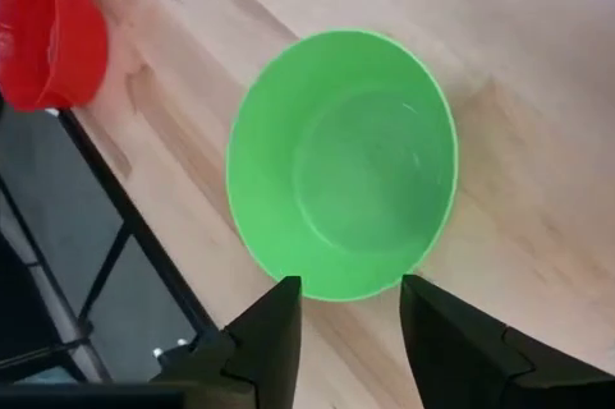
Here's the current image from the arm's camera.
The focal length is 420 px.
To be horizontally centred in the photo, the red bowl at (27, 26) would need to move right.
In the camera's frame, moving the red bowl at (27, 26) to where the bright green round plastic bowl at (342, 151) is takes 27.3 centimetres to the right, 13.9 centimetres down and 14.1 centimetres back.
